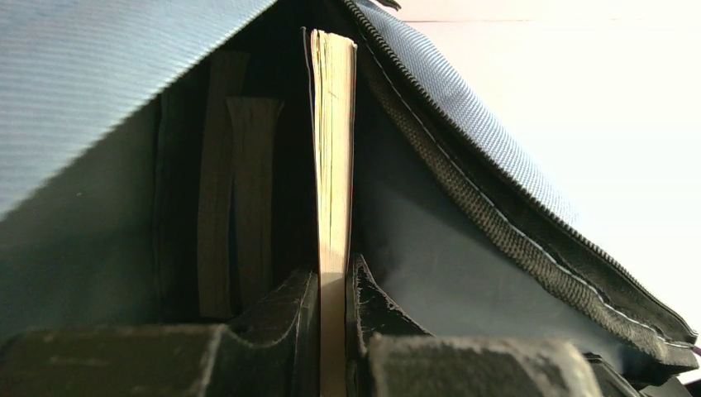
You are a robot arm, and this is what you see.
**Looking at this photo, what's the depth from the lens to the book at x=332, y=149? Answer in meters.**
0.106 m

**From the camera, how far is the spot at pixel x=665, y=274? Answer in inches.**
25.5 in

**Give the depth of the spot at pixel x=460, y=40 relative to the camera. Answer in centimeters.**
75.9 cm

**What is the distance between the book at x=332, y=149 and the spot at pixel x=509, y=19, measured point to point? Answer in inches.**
31.5 in

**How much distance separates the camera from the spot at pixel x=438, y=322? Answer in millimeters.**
166 mm

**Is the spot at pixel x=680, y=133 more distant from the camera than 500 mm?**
Yes

